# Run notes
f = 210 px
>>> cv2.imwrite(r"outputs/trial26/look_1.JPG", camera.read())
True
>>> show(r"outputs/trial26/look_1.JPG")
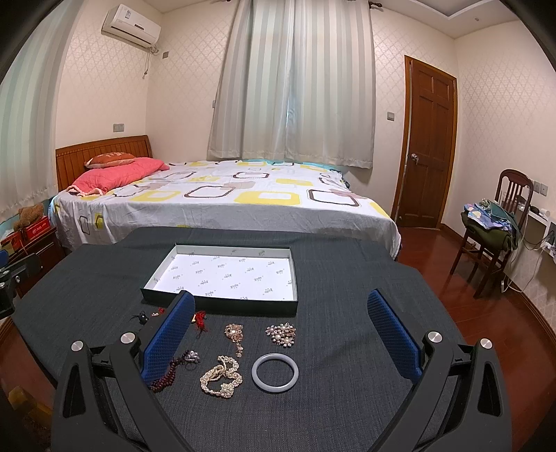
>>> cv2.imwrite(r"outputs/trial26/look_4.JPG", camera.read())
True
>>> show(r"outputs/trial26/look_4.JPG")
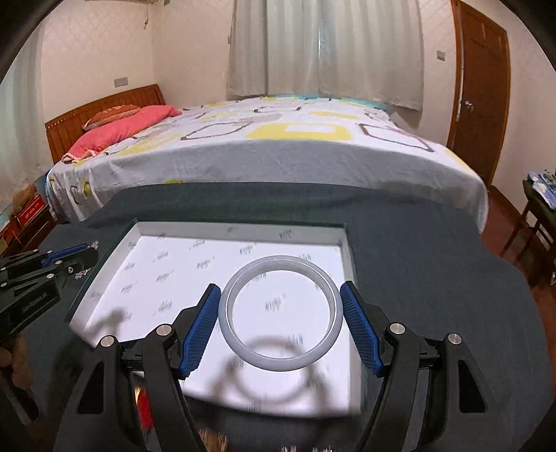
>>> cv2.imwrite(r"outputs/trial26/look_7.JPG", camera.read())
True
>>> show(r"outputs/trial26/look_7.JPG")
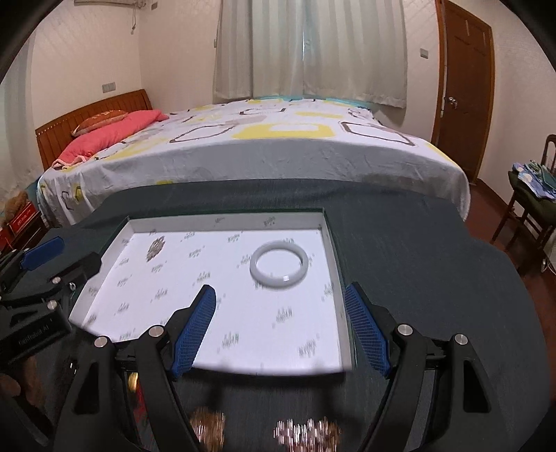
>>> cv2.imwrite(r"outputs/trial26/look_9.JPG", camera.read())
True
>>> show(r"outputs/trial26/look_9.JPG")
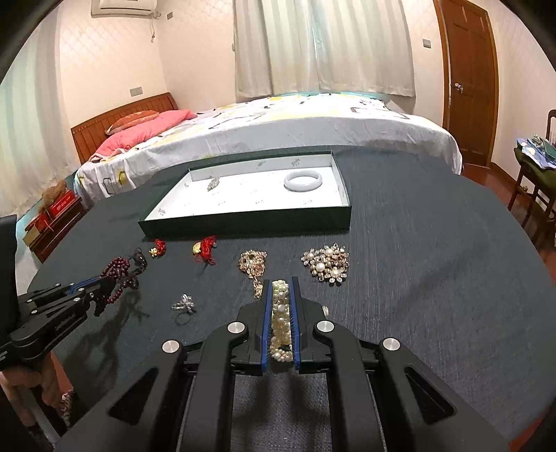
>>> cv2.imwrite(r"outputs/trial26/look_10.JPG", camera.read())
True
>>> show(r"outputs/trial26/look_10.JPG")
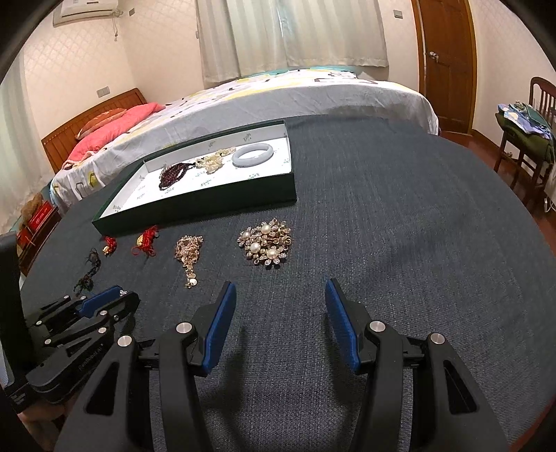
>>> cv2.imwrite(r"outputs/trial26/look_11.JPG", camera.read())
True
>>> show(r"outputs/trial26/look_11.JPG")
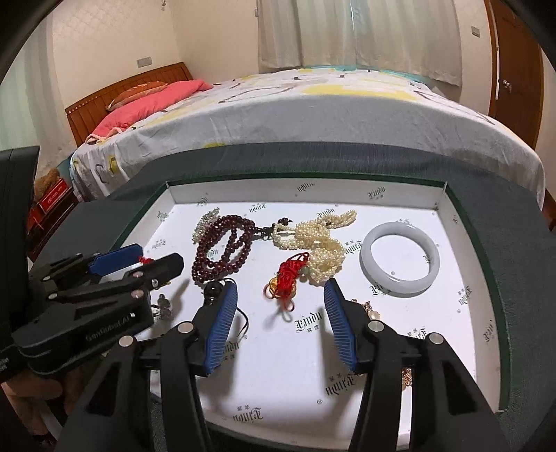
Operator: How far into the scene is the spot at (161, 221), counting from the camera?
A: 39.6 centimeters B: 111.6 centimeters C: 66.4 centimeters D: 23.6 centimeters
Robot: D
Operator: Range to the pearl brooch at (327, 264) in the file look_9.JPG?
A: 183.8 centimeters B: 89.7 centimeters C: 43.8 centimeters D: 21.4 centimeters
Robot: D
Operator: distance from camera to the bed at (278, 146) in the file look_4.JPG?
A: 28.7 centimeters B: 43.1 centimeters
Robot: B
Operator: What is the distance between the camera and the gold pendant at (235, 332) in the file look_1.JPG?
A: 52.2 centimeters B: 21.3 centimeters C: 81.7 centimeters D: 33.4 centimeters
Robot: D
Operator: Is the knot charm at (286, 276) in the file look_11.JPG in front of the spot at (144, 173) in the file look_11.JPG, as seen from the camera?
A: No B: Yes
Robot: B
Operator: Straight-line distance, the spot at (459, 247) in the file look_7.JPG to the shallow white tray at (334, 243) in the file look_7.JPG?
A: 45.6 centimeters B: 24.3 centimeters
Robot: B
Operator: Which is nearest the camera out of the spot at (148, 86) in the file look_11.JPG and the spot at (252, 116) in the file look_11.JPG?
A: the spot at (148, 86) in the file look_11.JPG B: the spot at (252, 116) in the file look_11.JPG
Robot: B
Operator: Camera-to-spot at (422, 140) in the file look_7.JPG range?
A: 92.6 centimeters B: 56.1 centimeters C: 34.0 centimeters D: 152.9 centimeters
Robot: B
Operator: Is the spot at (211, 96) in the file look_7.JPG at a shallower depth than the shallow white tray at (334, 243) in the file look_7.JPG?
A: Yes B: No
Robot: B
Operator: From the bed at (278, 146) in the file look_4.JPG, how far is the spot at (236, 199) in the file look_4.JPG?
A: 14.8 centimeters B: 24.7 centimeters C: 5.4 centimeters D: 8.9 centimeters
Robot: A
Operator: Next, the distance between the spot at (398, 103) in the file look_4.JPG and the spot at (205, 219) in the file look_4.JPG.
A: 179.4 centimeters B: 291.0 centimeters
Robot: A
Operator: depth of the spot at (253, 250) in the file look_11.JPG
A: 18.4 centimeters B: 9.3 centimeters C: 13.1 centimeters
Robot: A
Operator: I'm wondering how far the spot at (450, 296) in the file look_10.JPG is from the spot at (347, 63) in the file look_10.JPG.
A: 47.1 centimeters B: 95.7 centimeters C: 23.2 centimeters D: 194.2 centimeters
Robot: D
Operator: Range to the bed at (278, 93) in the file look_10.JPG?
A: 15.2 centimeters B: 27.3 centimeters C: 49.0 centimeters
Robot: C
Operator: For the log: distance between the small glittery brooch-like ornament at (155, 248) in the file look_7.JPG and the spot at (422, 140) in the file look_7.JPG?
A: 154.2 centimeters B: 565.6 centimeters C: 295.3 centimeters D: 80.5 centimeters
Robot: D
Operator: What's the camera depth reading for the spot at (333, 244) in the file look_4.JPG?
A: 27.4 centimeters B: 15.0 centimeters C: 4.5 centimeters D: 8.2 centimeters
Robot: A
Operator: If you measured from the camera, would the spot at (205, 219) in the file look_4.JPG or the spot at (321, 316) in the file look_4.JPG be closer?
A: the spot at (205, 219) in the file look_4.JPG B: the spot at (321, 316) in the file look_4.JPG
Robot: B
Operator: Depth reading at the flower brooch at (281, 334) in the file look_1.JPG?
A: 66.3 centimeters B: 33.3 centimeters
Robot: B
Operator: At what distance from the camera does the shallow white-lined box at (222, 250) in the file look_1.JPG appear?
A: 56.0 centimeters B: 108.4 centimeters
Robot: A
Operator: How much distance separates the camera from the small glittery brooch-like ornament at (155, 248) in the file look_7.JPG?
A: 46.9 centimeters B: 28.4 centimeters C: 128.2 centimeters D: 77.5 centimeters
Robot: B
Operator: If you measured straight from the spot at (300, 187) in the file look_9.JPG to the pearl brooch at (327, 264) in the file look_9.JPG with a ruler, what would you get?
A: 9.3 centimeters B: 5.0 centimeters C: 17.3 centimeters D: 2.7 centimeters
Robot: C
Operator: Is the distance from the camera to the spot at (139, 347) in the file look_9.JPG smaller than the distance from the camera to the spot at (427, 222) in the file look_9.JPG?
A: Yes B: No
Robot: A
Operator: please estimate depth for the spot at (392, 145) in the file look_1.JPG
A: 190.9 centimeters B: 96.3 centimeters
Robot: A
